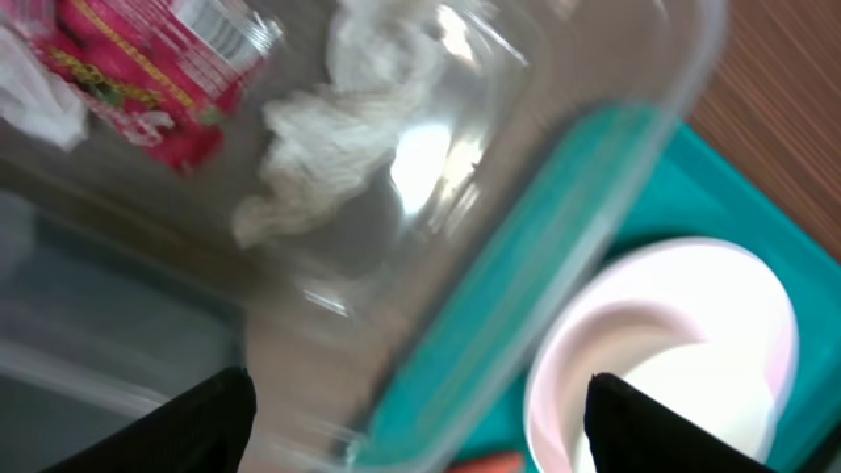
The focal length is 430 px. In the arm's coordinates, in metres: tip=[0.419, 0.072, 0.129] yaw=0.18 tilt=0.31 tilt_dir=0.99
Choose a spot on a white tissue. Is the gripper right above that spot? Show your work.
White tissue: pixel (42, 107)
Where the gripper would land: (365, 243)
Error right in the image ≈ -0.121 m
Error up in the image ≈ 0.064 m
Image right, in the arm's axes = (cos(yaw), sin(yaw)) = (cos(0.18), sin(0.18)) = (0.984, 0.179)
Image up, in the arm's axes = (-sin(yaw), cos(yaw)) = (-0.179, 0.984)
Move = error right × image right + error up × image up = -0.121 × (0.984, 0.179) + 0.064 × (-0.179, 0.984) = (-0.131, 0.041) m
Goal = tip + move = (0.419, 0.072) + (-0.131, 0.041) = (0.288, 0.113) m
Distance to move = √((-0.131)² + 0.041²) = 0.137 m
Lined up (within 0.02 m)? 0.137 ≥ 0.02, so no
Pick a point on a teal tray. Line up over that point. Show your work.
Teal tray: pixel (699, 199)
Where the gripper would land: (365, 243)
Error right in the image ≈ 0.200 m
Error up in the image ≈ 0.021 m
Image right, in the arm's axes = (cos(yaw), sin(yaw)) = (cos(0.18), sin(0.18)) = (0.984, 0.179)
Image up, in the arm's axes = (-sin(yaw), cos(yaw)) = (-0.179, 0.984)
Move = error right × image right + error up × image up = 0.200 × (0.984, 0.179) + 0.021 × (-0.179, 0.984) = (0.193, 0.056) m
Goal = tip + move = (0.419, 0.072) + (0.193, 0.056) = (0.612, 0.128) m
Distance to move = √(0.193² + 0.056²) = 0.201 m
Already lined up (within 0.02 m)? 0.201 ≥ 0.02, so no
